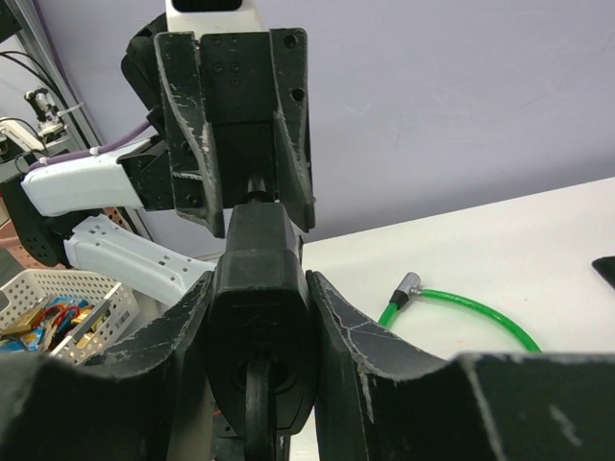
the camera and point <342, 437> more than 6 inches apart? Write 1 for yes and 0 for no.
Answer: 0
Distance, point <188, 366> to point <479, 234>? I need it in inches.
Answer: Just about 25.2 inches.
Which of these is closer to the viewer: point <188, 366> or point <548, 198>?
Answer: The nearer one is point <188, 366>.
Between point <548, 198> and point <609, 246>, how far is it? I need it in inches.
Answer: Around 5.5 inches.
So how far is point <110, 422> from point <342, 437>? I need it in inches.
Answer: I'd say 1.9 inches.
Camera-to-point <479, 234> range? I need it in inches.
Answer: Maybe 25.8 inches.
